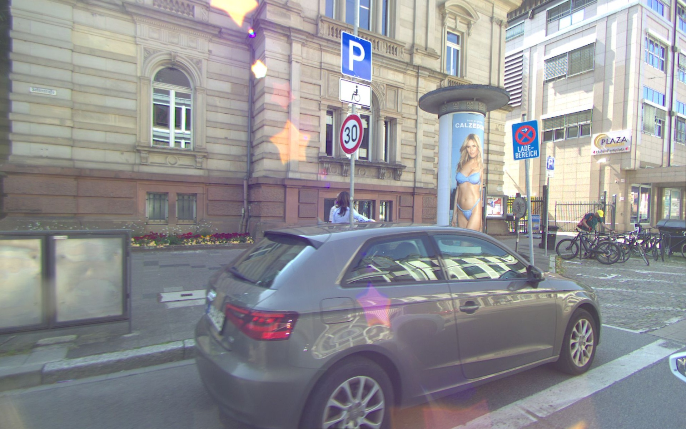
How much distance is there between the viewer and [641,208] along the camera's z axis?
2538 centimetres

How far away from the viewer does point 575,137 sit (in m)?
25.5

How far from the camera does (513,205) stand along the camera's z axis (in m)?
10.8

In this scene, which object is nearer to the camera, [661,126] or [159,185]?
[159,185]

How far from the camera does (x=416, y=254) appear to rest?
2.76m

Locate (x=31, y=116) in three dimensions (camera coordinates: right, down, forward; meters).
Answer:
(-8.16, -2.52, 9.15)

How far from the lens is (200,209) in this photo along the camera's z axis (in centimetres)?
1137

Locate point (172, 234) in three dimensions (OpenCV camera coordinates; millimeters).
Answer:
(-4911, 464, 9949)

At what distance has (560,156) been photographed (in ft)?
86.6

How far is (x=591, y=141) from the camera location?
24533mm

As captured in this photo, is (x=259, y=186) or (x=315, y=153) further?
(x=315, y=153)

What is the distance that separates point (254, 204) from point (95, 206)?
4342 millimetres

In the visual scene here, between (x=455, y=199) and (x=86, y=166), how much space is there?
10181 mm

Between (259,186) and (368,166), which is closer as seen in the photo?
(259,186)

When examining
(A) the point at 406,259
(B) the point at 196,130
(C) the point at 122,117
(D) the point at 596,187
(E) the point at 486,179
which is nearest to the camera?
(A) the point at 406,259

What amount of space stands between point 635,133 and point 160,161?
28.1 metres

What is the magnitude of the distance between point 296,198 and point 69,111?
21.7 feet

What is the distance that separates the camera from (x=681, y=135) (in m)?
27.0

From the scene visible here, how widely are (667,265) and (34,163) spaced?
18144mm

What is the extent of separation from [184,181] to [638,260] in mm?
15043

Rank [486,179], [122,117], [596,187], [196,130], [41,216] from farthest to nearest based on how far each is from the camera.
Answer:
[596,187], [486,179], [196,130], [122,117], [41,216]

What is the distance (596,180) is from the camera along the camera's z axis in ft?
79.7

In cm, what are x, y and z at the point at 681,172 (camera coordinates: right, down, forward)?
(2015, -255, 2108)
